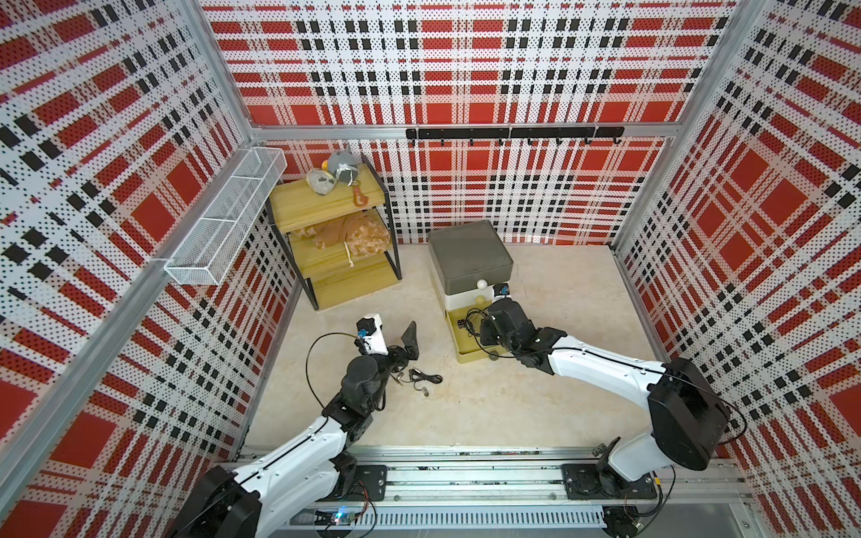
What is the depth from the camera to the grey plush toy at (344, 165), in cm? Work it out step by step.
Real size ≈ 9.0 cm
Edge pixels: (335, 151), (353, 179)
Size in the image = √((353 − 335)² + (179 − 151)²) = 33 px
Focal length ≈ 330 px
Distance = focal length × real size / size in the image = 330 × 9.0 / 33 = 90.0 cm
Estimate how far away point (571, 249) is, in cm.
124.3
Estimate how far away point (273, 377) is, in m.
0.92
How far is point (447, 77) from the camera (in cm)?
82.0
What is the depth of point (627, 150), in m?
0.99
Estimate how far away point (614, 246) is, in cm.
125.9
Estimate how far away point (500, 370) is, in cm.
93.3
